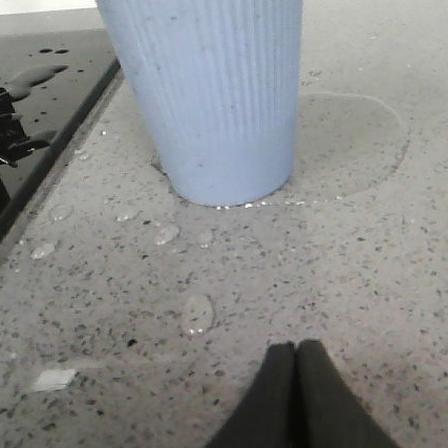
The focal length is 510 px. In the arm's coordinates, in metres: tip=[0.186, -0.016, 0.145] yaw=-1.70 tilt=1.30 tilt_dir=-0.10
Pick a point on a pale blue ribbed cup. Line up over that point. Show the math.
Pale blue ribbed cup: pixel (207, 94)
Where the gripper would land: (313, 435)
Offset right in the image ≈ -0.028 m
Offset up in the image ≈ 0.098 m
Image right, in the arm's axes = (cos(yaw), sin(yaw)) = (cos(-1.70), sin(-1.70)) = (-0.129, -0.992)
Image up, in the arm's axes = (-sin(yaw), cos(yaw)) = (0.992, -0.129)
Move = offset right × image right + offset up × image up = -0.028 × (-0.129, -0.992) + 0.098 × (0.992, -0.129) = (0.101, 0.015) m
New position = tip + move = (0.186, -0.016) + (0.101, 0.015) = (0.287, -0.001) m
Distance to move = √(0.101² + 0.015²) = 0.102 m
Lined up to begin with (within 0.02 m)? 0.102 ≥ 0.02, so no
